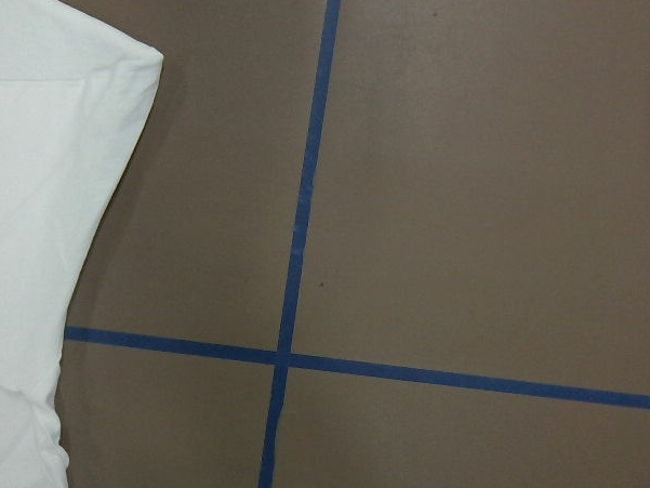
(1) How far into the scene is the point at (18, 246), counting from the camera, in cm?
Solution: Its depth is about 36 centimetres.
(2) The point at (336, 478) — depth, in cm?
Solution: I'd say 36 centimetres.
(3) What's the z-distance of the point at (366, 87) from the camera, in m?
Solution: It's about 0.37 metres away.
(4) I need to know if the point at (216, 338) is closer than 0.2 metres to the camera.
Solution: No
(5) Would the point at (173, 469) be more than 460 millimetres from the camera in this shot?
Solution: No
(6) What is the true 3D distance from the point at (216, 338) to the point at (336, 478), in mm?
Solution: Approximately 133 millimetres.
